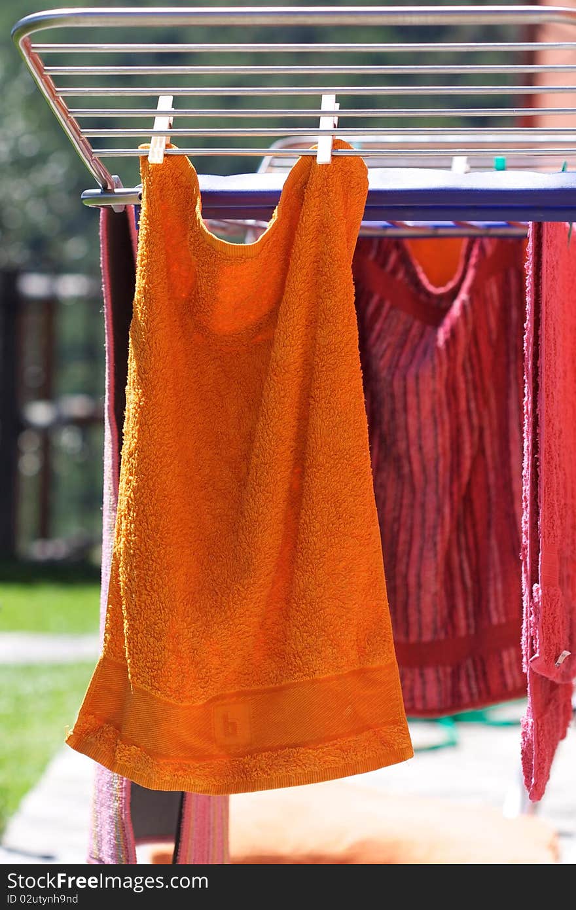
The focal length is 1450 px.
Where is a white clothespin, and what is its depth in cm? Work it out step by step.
Pixel: (326, 125)
Edges: (322, 163), (331, 95)
Size in pixels = √((331 - 322)² + (163 - 95)²) = 69 px
Physical size ≈ 5.6 cm
Depth = focal length · physical size / size in pixels = 1450 · 5.6 / 69 = 117.7 cm
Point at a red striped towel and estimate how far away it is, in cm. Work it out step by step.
Pixel: (550, 497)
Edges: (540, 797), (554, 224)
Size in pixels = √((554 - 540)² + (797 - 224)²) = 573 px
Physical size ≈ 49.1 cm
Depth = focal length · physical size / size in pixels = 1450 · 49.1 / 573 = 124.2 cm
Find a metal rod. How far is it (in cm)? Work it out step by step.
Pixel: (64, 114)
Edges: (20, 40), (109, 188)
Size in pixels = √((109 - 20)² + (188 - 40)²) = 173 px
Physical size ≈ 14.3 cm
Depth = focal length · physical size / size in pixels = 1450 · 14.3 / 173 = 119.9 cm
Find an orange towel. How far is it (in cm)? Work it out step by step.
Pixel: (245, 507)
Edges: (240, 789), (300, 161)
Size in pixels = √((300 - 240)² + (789 - 161)²) = 631 px
Physical size ≈ 51.0 cm
Depth = focal length · physical size / size in pixels = 1450 · 51.0 / 631 = 117.2 cm
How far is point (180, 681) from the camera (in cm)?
116.1
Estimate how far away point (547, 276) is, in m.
1.24
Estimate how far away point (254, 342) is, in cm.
123.1
